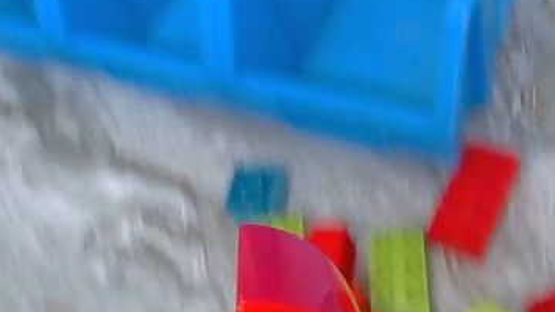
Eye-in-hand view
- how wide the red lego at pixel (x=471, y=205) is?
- 0.032 meters.
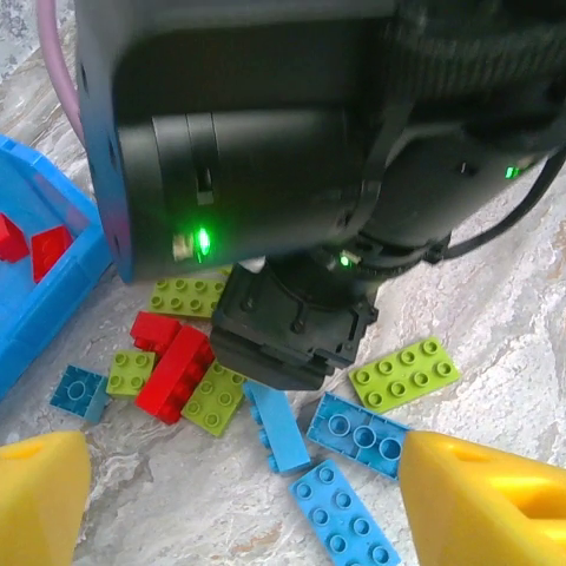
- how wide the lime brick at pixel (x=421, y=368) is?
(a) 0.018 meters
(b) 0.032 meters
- (b) 0.032 meters
